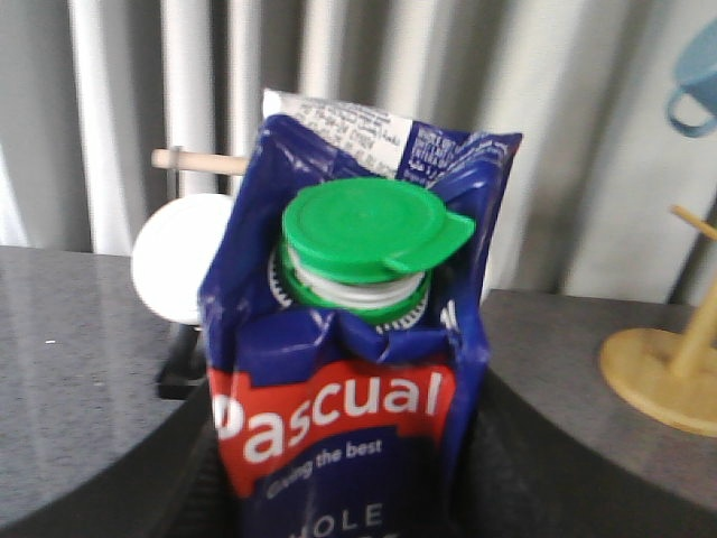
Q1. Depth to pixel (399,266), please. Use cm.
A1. 7.6

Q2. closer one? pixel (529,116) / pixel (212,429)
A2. pixel (212,429)

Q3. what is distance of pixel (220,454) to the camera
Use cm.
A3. 8.1

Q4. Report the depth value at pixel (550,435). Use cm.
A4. 8.1

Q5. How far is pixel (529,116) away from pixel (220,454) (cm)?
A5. 46.2

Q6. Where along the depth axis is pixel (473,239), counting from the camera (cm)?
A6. 9.0

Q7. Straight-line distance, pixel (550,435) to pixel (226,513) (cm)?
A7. 5.0

